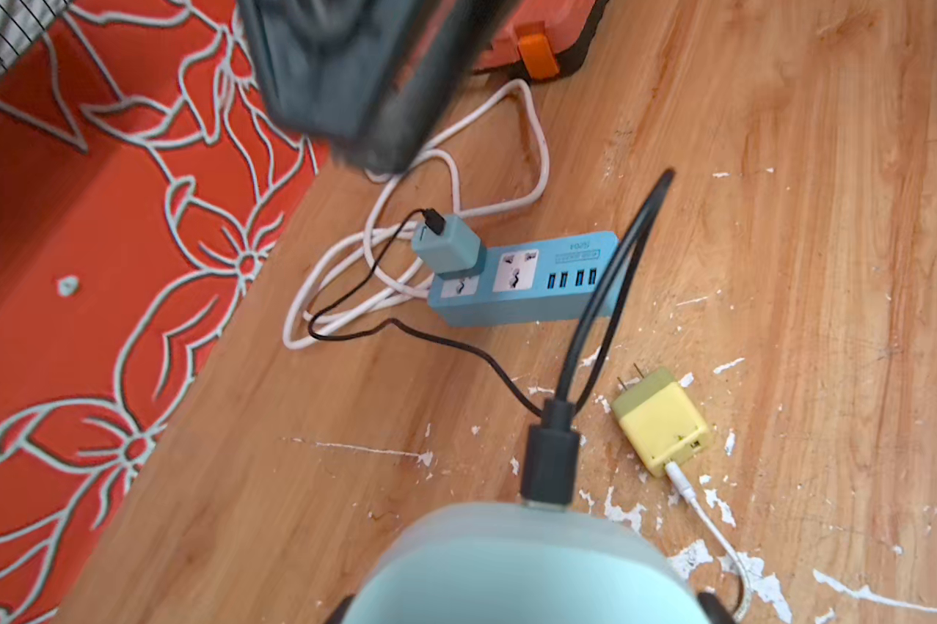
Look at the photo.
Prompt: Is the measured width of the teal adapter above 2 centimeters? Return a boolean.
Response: true

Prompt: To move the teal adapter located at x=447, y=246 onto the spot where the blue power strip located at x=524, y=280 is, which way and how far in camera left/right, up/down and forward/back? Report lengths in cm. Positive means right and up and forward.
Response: [+5.6, -2.3, +0.8]

